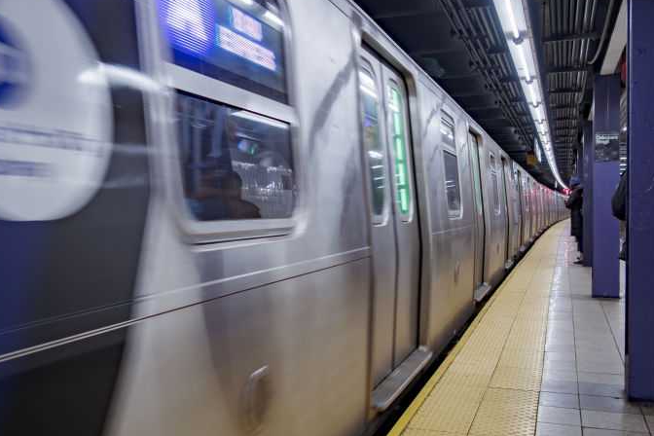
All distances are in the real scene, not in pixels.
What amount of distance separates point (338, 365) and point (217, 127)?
137cm

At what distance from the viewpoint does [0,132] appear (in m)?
1.18

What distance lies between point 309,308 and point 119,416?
3.86 ft

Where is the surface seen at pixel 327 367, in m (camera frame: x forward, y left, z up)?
(2.75, 0.00, -0.64)

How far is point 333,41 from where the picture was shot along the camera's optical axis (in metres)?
3.07

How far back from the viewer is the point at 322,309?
2673mm

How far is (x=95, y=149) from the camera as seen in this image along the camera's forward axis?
1.41 m

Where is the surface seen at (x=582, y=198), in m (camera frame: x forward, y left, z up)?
(13.55, -5.32, 0.41)

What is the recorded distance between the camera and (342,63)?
317 cm

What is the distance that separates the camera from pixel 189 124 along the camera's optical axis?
1.82 metres

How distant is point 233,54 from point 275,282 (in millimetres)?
792

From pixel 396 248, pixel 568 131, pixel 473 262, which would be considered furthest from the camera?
pixel 568 131

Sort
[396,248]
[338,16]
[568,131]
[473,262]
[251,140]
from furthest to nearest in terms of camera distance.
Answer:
[568,131]
[473,262]
[396,248]
[338,16]
[251,140]

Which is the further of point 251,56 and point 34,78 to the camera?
point 251,56

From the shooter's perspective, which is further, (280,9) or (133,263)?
(280,9)

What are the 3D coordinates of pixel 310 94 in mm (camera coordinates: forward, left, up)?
(2724, 70, 525)

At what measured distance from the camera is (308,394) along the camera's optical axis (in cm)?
252

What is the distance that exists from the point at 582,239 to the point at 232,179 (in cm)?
1339

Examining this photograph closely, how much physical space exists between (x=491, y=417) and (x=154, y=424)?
9.27ft

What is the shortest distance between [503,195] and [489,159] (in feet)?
6.87

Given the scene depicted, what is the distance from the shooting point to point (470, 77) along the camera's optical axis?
40.4 ft

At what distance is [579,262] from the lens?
45.8 feet

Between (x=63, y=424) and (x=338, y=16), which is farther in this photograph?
(x=338, y=16)
